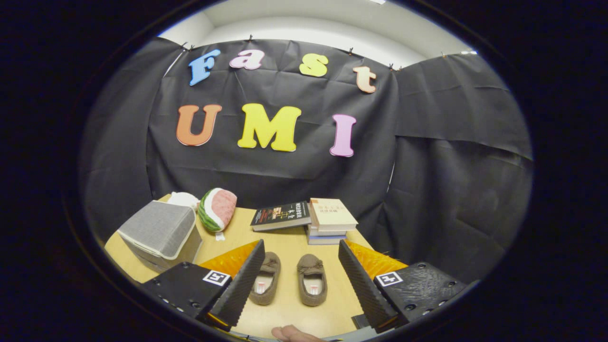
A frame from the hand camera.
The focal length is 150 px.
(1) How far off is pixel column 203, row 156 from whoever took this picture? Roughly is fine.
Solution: 81 centimetres
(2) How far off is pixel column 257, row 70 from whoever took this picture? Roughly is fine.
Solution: 76 centimetres
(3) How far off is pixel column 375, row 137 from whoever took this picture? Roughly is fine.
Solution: 102 centimetres
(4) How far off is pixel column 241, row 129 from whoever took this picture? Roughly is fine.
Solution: 84 centimetres
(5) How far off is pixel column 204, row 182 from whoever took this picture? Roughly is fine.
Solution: 84 centimetres
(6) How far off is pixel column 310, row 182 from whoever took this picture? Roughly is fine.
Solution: 99 centimetres
